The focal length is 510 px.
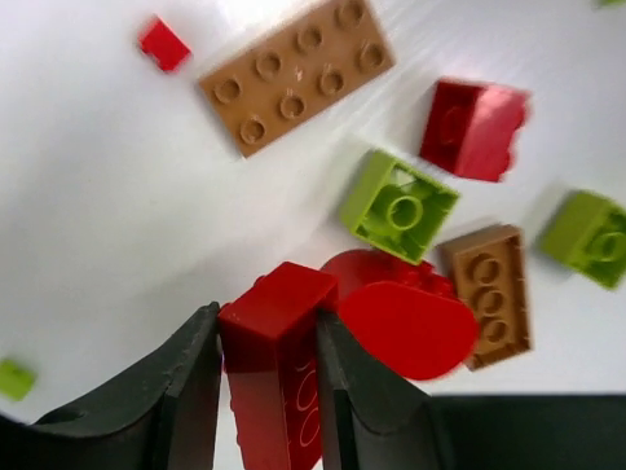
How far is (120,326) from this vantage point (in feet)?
0.663

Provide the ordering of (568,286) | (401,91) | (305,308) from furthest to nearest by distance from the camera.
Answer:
1. (568,286)
2. (401,91)
3. (305,308)

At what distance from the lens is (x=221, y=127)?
0.184 meters

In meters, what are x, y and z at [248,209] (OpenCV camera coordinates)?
(-0.025, -0.010, 0.197)

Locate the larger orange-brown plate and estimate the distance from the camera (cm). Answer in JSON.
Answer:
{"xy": [296, 66], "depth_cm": 17.5}

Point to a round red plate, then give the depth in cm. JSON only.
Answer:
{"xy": [406, 324], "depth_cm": 19.6}

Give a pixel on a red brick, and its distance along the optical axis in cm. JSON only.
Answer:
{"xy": [277, 380], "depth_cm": 12.6}

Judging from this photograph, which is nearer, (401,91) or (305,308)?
(305,308)

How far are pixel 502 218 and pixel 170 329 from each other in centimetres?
15.0

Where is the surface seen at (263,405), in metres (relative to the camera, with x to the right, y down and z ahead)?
(-0.014, 0.046, 0.135)

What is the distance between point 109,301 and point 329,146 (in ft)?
0.346

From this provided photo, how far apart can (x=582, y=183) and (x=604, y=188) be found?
0.012 meters

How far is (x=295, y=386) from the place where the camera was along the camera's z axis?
0.133 metres

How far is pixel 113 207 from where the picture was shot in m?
0.185

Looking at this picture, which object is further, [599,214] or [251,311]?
[599,214]

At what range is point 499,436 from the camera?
0.105 ft

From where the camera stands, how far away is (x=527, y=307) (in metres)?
0.229

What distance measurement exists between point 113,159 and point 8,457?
0.159 meters

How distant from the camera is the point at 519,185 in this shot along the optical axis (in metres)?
0.220

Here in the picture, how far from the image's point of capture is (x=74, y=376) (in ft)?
0.672
